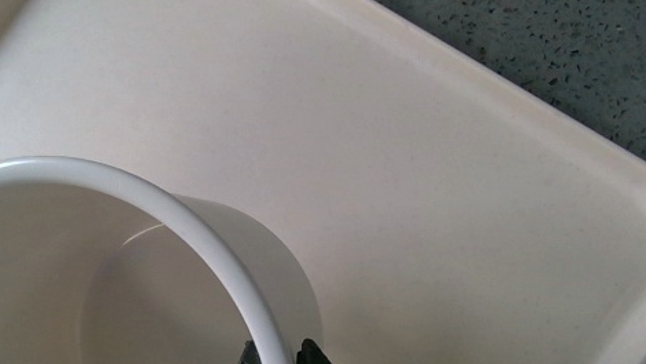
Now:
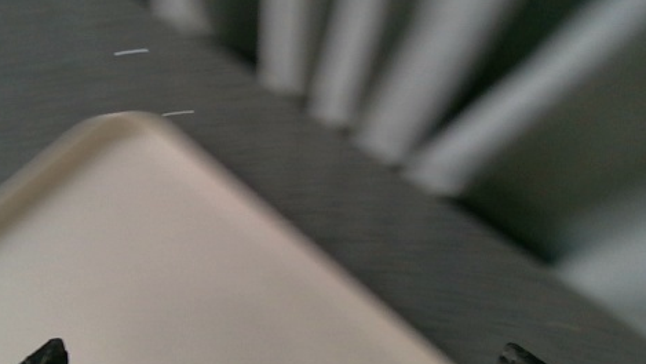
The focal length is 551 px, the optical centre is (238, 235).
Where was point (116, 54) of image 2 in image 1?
out of view
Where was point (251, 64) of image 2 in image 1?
out of view
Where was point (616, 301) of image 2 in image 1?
out of view
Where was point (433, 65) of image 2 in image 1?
out of view
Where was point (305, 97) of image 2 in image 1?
out of view
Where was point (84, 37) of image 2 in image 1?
out of view
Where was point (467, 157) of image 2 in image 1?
out of view
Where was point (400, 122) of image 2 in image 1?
out of view
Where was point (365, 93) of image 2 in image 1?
out of view
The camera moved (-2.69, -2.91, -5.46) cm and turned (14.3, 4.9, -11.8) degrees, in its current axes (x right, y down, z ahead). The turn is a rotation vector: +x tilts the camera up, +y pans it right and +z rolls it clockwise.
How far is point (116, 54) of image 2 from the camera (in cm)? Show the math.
Same point in image 1: out of view, so can't triangulate
Depth ≈ 37.0 cm
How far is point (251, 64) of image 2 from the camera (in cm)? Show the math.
Same point in image 1: out of view, so can't triangulate
Depth ≈ 36.0 cm
